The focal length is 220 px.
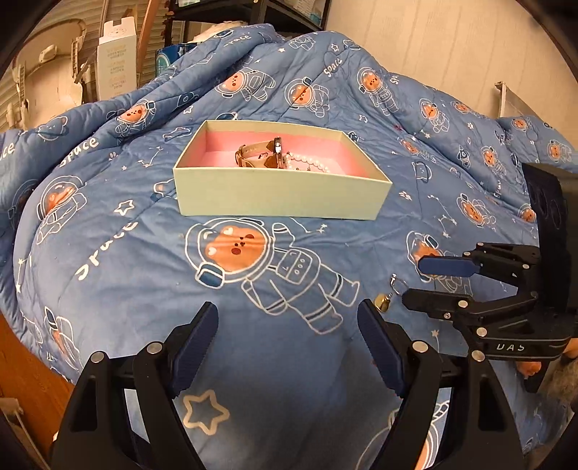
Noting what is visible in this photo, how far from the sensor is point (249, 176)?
0.17m

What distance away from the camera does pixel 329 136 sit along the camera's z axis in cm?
30.0

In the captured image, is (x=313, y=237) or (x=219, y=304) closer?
(x=219, y=304)

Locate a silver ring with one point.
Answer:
(395, 287)

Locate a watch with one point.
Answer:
[265, 154]

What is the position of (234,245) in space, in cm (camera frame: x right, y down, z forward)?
(-4.2, 0.2, 16.9)

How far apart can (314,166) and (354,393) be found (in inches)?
10.84

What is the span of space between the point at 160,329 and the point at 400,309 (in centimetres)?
17.3

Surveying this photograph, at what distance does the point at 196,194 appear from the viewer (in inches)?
6.89

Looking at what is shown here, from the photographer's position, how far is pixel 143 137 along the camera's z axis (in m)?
0.28

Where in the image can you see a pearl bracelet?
[310, 162]

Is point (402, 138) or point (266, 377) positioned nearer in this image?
point (266, 377)

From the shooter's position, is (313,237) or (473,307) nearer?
(473,307)

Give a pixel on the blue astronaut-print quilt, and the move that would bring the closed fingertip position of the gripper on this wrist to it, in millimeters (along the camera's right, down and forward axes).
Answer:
(144,253), offset (-112, -27, 16)

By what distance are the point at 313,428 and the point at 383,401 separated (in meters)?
0.05

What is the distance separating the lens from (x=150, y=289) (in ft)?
0.42

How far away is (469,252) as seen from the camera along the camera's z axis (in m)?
0.15

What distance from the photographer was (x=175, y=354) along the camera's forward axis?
0.221ft

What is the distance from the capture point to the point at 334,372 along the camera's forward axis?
11.2 cm

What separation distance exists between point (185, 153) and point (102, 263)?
125 millimetres

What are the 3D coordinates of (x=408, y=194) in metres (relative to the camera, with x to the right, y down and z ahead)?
(0.181, -0.073, 0.293)

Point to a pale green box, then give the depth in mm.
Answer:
(278, 195), 190 mm
